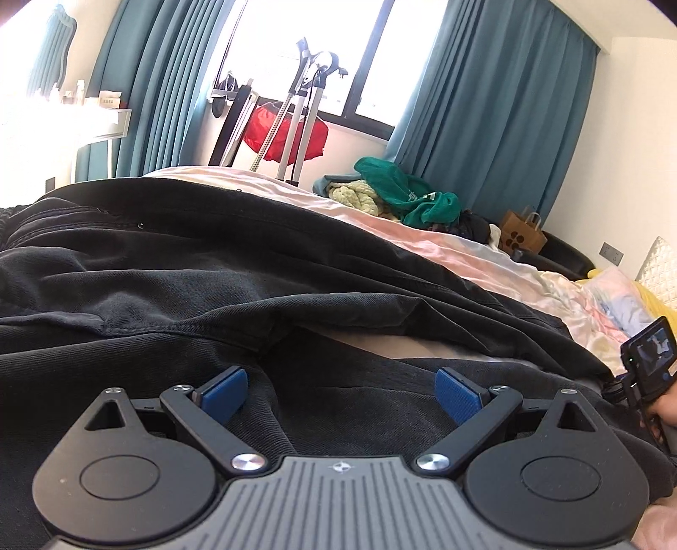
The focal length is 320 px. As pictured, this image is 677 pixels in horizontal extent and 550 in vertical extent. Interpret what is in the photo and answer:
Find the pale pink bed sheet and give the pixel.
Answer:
[444,250]

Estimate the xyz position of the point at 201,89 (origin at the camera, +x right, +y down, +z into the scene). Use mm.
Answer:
(-810, -1153, 1377)

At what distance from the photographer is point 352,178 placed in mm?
1594

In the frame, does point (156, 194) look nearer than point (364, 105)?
Yes

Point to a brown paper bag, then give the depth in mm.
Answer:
(523,237), 1726 mm

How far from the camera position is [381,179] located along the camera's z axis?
5.172ft

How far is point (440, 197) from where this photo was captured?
4.765 ft

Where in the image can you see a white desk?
(97, 123)

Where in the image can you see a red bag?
(315,141)

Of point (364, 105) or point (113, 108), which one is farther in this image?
point (364, 105)

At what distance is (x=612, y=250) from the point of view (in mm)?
1391

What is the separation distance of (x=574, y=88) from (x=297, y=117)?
209.8 cm

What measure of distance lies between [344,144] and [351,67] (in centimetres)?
54.4

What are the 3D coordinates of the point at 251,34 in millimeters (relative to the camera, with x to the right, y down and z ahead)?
(-598, -1671, 1467)

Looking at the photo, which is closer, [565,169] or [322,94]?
[322,94]

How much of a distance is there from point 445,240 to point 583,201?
1819 mm

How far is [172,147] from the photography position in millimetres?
1507

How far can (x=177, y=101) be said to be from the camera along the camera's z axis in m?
1.39

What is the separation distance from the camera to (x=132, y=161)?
58.19 inches

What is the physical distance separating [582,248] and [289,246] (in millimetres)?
2134

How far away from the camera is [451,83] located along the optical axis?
4.887 ft
